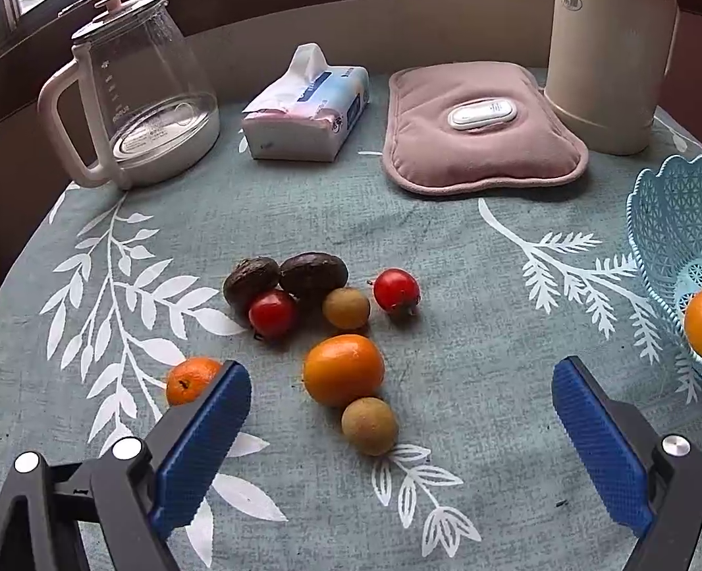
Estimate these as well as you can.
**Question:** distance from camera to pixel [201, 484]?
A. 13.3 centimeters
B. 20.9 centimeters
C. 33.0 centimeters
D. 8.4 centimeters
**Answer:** D

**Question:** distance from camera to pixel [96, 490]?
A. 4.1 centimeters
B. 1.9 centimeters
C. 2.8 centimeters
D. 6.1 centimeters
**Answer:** D

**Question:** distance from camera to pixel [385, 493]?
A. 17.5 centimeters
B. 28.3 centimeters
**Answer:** A

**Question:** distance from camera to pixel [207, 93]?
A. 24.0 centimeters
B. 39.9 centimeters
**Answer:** B

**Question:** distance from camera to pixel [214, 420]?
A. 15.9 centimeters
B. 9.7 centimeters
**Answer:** B

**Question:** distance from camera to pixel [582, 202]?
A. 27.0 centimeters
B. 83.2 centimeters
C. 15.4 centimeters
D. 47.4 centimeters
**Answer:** A

